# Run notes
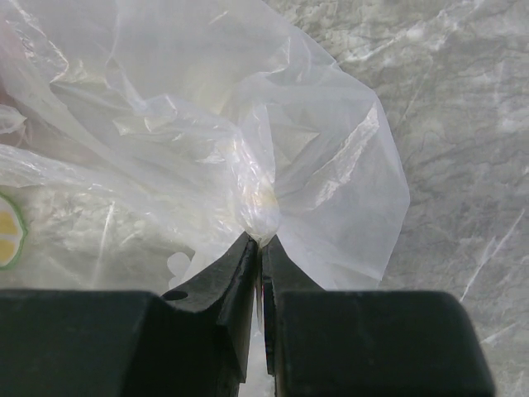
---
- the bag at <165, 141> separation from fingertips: 95 mm.
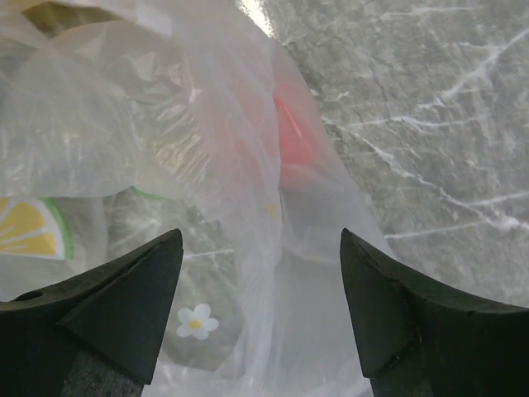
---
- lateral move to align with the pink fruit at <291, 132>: Right by 20 mm.
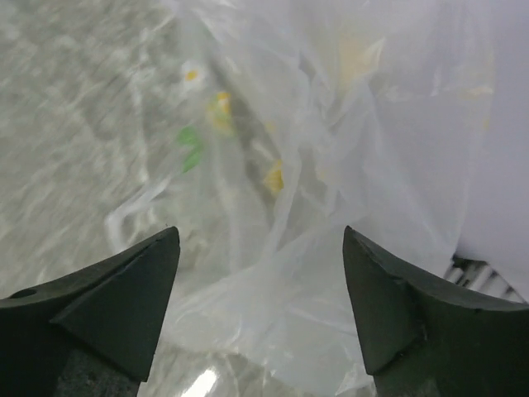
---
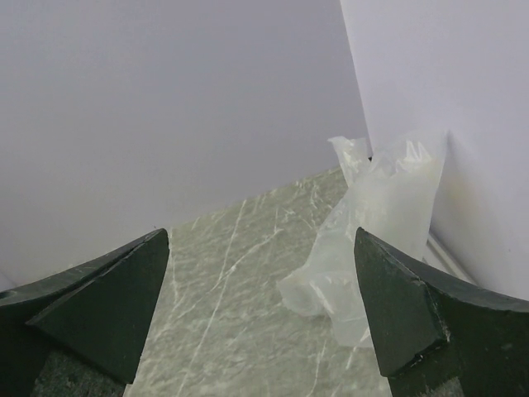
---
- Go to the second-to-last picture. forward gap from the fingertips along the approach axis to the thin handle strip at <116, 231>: 109 mm.
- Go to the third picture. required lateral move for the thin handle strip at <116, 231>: Left.
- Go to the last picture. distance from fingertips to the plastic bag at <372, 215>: 313 mm.
